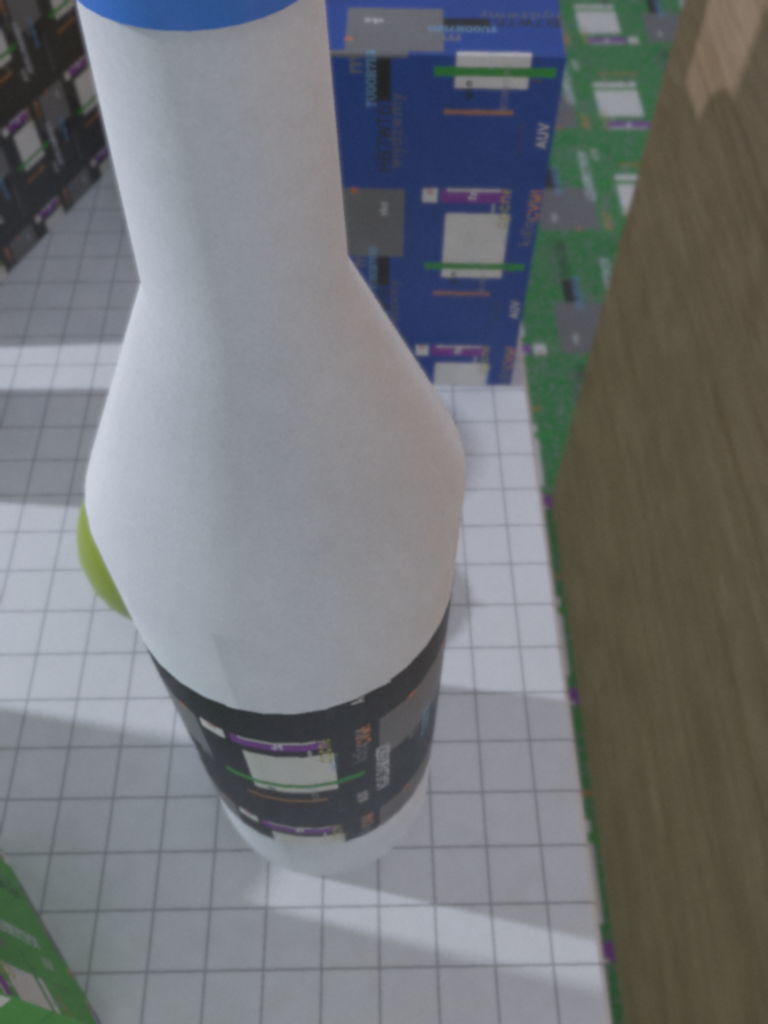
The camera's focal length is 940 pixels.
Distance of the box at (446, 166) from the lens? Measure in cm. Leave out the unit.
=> 34.4
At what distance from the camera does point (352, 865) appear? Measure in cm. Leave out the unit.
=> 31.8
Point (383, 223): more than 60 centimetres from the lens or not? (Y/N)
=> N.
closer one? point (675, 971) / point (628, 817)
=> point (675, 971)
